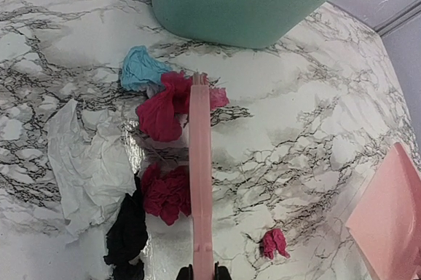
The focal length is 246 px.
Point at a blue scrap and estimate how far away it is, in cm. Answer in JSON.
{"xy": [141, 69], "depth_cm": 21.9}
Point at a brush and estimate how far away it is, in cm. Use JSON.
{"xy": [199, 190], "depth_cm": 10.5}
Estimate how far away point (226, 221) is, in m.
0.237
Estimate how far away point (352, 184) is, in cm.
32.4
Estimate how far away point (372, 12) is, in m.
0.514
